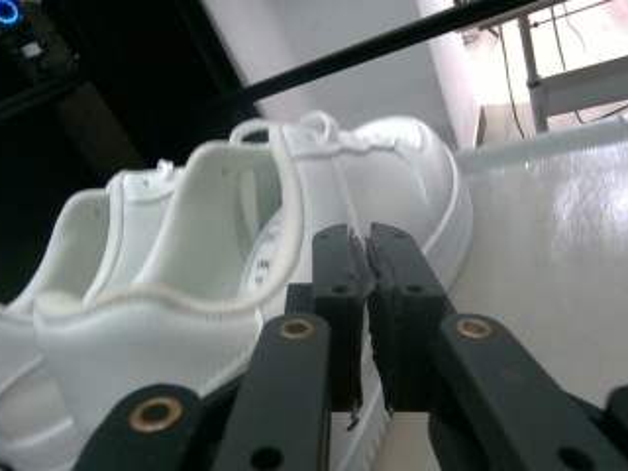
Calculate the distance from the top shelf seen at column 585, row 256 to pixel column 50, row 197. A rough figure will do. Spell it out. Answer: one hundred thirty-four centimetres
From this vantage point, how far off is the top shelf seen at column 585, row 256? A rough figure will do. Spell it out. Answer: twenty centimetres
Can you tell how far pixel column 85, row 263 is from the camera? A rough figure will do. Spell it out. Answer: twenty-four centimetres
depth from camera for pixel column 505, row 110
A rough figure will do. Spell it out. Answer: two hundred eighteen centimetres
